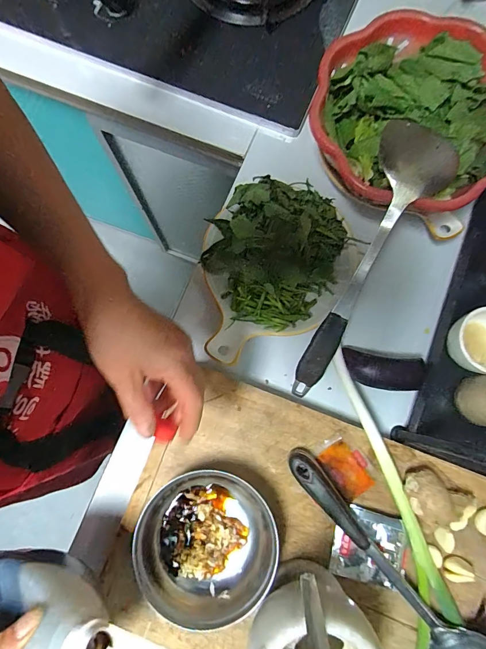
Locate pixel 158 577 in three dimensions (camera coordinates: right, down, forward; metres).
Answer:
(-0.083, 0.250, 0.352)

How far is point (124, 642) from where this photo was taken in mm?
425

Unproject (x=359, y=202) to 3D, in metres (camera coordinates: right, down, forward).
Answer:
(0.160, -0.167, 0.489)

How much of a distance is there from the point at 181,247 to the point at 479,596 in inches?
39.11

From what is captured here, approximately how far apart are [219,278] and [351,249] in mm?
176

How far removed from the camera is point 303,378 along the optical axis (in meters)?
0.435

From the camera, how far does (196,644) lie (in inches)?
14.46

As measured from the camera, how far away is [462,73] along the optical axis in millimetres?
416

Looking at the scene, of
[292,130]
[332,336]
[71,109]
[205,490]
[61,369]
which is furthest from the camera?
[71,109]

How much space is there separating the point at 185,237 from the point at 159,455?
71.4 cm

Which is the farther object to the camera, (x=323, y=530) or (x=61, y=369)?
(x=323, y=530)

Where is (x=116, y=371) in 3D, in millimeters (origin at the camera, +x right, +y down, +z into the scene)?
(-94, 35, 265)

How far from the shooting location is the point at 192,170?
0.624m

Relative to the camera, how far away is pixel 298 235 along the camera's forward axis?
0.400 metres

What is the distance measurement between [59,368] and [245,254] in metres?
0.236

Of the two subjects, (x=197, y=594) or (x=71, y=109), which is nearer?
(x=197, y=594)

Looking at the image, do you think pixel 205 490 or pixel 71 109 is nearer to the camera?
pixel 205 490

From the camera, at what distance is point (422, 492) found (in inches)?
14.32

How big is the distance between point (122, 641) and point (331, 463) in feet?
1.083

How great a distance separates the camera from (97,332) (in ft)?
0.838

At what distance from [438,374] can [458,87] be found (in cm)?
33.3

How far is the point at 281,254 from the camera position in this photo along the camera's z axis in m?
0.410

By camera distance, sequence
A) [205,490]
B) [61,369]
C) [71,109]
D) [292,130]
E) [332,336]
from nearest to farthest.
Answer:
[61,369]
[205,490]
[332,336]
[292,130]
[71,109]
